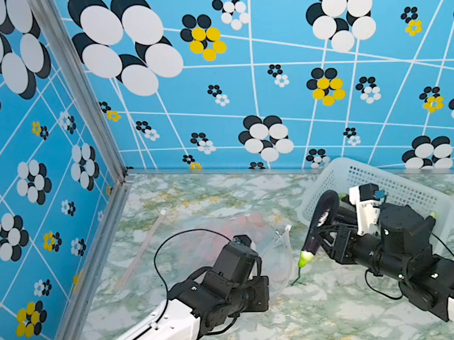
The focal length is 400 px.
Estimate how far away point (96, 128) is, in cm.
110.7
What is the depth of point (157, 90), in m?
1.05
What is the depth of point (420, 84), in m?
1.05
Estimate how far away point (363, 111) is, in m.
1.10
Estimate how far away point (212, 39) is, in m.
0.95
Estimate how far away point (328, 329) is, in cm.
91.5
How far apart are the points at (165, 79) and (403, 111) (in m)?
0.65
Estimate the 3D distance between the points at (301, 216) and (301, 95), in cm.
33.4
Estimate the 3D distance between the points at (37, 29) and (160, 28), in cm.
26.0
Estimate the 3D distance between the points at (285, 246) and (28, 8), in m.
0.74
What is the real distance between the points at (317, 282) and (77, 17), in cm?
83.2
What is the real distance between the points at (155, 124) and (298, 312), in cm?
66.3
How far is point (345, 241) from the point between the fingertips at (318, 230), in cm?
11.0
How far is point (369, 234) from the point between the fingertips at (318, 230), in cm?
11.1
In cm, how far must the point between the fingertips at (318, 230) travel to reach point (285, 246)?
12.9
